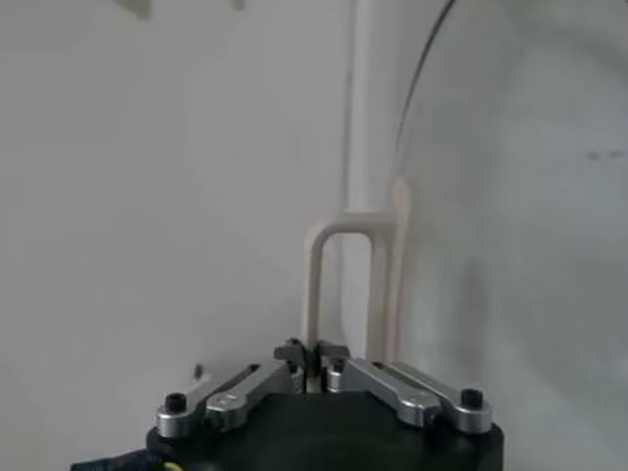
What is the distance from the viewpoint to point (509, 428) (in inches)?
8.38

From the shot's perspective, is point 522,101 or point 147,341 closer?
point 522,101

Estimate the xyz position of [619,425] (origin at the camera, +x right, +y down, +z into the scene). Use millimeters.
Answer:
(98, 61, 147)

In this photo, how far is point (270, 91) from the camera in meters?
0.57

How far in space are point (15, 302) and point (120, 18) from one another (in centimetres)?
41.1

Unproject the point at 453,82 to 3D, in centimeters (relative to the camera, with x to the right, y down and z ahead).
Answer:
(7.9, -8.7, 26.1)

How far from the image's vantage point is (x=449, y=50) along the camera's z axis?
0.878 feet

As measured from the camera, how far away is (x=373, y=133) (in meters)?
0.46

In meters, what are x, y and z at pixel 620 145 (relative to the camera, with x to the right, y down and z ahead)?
(0.097, -0.028, 0.147)

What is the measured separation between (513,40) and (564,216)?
82 mm

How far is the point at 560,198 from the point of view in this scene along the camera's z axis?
0.573 ft

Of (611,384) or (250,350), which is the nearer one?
(611,384)

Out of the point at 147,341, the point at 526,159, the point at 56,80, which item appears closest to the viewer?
the point at 526,159

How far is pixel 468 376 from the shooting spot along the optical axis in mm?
252

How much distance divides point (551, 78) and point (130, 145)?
51.5cm

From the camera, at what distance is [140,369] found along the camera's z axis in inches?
25.67

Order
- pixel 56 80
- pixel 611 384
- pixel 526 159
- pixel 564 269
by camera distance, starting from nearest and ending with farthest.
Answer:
pixel 611 384
pixel 564 269
pixel 526 159
pixel 56 80

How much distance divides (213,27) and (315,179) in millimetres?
227

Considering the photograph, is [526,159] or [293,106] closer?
[526,159]

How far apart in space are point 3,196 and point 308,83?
42.9 centimetres

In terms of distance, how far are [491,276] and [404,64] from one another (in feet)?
0.67

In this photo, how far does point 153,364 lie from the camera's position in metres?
0.65

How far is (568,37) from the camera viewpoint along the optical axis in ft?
0.56
